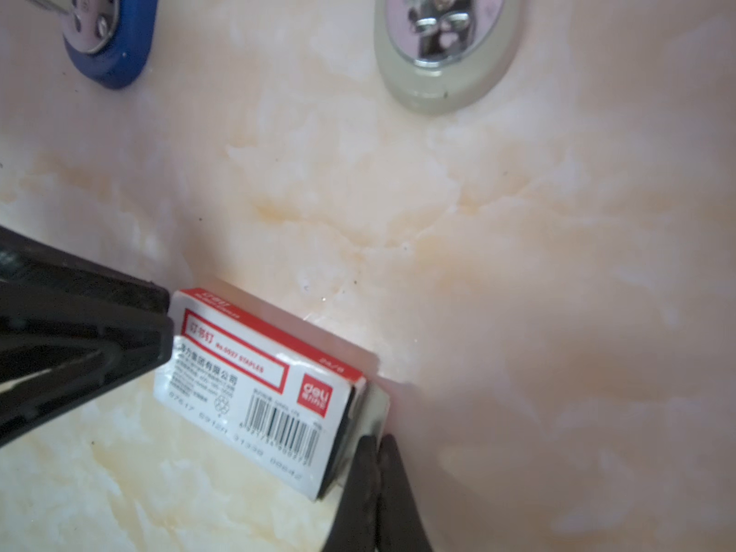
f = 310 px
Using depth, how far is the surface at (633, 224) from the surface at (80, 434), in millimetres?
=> The actual distance between the surface at (633, 224) and the surface at (80, 434) is close to 224 millimetres.
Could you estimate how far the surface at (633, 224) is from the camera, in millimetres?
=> The camera sees the surface at (633, 224) at a depth of 73 millimetres.
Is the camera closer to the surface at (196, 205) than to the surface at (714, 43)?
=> nope
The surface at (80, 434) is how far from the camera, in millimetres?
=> The estimated depth of the surface at (80, 434) from the camera is 145 millimetres.
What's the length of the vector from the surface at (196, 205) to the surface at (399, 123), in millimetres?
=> Going straight from the surface at (196, 205) to the surface at (399, 123) covers 78 millimetres.
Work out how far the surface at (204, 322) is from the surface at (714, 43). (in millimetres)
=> The estimated distance from the surface at (714, 43) to the surface at (204, 322) is 149 millimetres.
